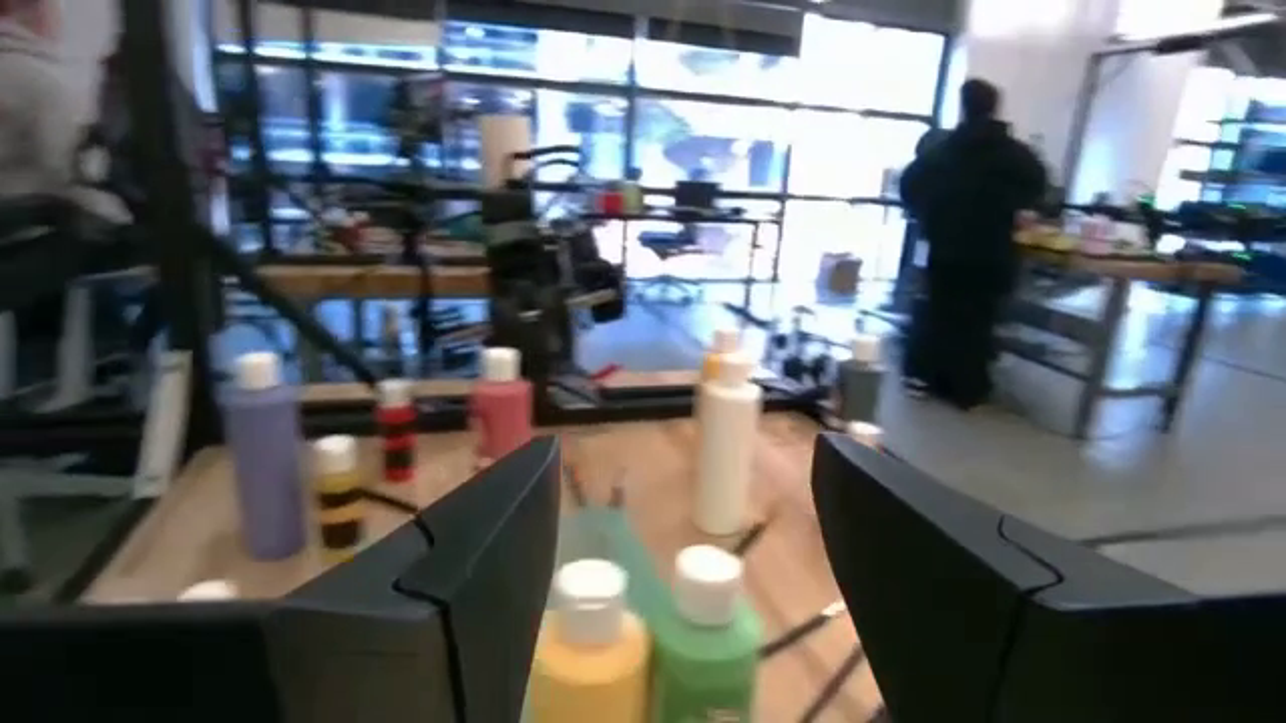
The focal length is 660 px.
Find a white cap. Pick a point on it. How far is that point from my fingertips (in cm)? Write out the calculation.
Where the fingertips would meet: pixel (702, 466), depth ≈ 10.9 cm
White cap: pixel (708, 565), depth ≈ 26.9 cm
Forward = object depth − fingertip depth = 26.9 − 10.9 = 16.0 cm
Right of the fingertips ≈ 1.8 cm
Down from the fingertips ≈ 6.8 cm
Total distance = √(forward² + right² + down²) = √(16.0² + 1.8² + 6.8²) = 17.5 cm
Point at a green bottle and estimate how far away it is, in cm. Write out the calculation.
Location: (708, 635)
Edges: (653, 633), (760, 636)
Span in pixels = √((760 − 653)² + (636 − 633)²) = 107 px
Physical span ≈ 4.4 cm
Depth = focal length × physical span ÷ span in pixels = 660 × 4.4 ÷ 107 = 27.1 cm
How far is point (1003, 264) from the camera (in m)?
3.034
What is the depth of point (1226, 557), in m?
2.131
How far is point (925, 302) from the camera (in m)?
3.428
